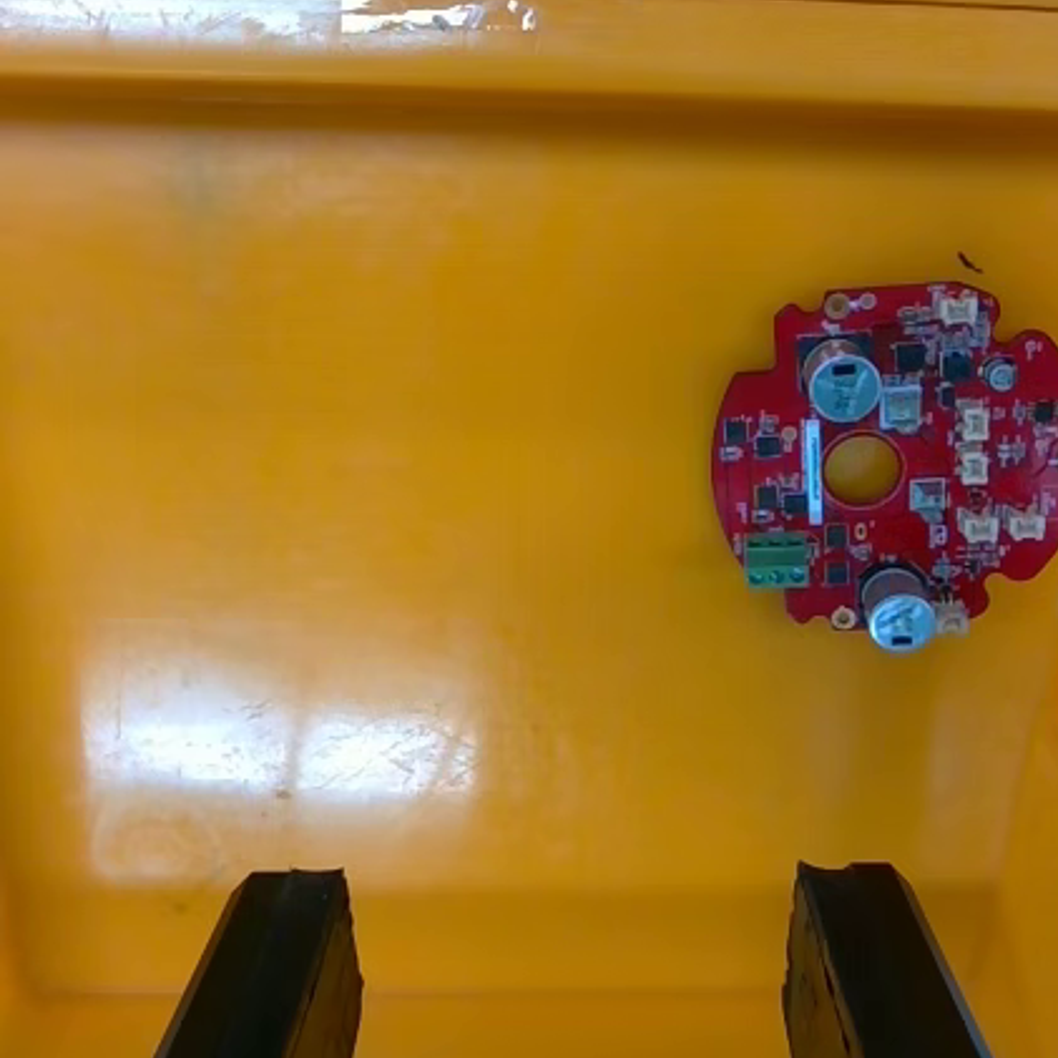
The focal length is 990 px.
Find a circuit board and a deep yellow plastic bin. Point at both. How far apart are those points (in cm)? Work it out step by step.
Circuit board: at (986, 453), depth ≈ 23.7 cm
Deep yellow plastic bin: at (390, 182), depth ≈ 22.7 cm
Difference across the image ≈ 15.4 cm
Depth difference = 23.7 - 22.7 = 1.0 cm
Straight-line distance = √(difference across the image² + depth difference²) = √(15.4² + 1.0²) = 15.4 cm
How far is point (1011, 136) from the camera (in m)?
0.227
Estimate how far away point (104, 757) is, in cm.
27.7
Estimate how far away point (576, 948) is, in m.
0.306
